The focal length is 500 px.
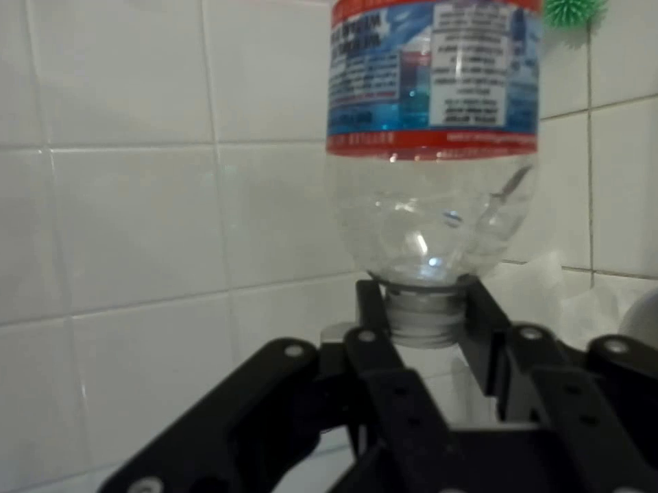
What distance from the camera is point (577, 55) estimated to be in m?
0.338

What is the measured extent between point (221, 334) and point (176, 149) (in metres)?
0.138

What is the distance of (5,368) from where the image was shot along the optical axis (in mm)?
318

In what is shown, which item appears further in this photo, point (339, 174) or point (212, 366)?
point (212, 366)

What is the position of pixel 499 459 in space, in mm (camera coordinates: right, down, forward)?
(30, 37, 88)

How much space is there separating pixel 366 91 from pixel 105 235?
257 mm

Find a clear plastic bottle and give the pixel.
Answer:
(433, 90)

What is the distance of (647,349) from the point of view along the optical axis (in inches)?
4.69

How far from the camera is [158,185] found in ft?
1.151

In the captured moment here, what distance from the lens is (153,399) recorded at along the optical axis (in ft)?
1.166

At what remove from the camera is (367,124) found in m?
0.142

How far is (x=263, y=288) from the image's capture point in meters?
0.386

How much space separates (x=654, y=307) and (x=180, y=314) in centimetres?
28.7

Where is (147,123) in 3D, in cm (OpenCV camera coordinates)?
(-12.5, -8.5, 34.6)

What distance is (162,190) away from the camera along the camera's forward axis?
1.155 feet

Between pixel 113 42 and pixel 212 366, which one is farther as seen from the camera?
pixel 212 366

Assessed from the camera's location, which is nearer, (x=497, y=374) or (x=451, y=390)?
(x=497, y=374)

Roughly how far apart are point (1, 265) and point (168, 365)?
0.124 meters
